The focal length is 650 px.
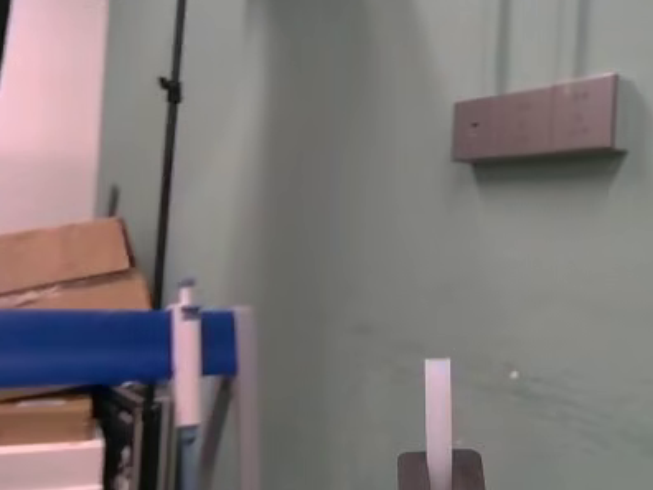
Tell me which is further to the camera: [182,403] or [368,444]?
[368,444]

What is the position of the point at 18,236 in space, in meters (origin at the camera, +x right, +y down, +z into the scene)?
(-0.790, -0.022, 1.771)

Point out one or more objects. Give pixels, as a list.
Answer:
- stirring rod (437,411)

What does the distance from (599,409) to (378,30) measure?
730 millimetres

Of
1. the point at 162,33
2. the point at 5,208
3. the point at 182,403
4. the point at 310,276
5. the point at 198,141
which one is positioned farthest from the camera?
the point at 5,208

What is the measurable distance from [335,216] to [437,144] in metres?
0.291

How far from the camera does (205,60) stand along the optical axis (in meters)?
1.755

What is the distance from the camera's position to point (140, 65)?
2253mm

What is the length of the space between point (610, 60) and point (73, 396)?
1603 mm

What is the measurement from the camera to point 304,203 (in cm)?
131.4

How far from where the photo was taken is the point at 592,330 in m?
0.749

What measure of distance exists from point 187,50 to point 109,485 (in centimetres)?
119.6

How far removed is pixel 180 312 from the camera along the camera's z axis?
2.172 feet

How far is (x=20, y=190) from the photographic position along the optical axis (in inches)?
98.43

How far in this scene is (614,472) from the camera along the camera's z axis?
2.350 feet

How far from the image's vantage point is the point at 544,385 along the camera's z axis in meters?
0.802

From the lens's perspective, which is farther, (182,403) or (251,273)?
(251,273)

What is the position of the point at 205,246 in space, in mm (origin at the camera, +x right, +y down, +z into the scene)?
(-305, 4, 1705)
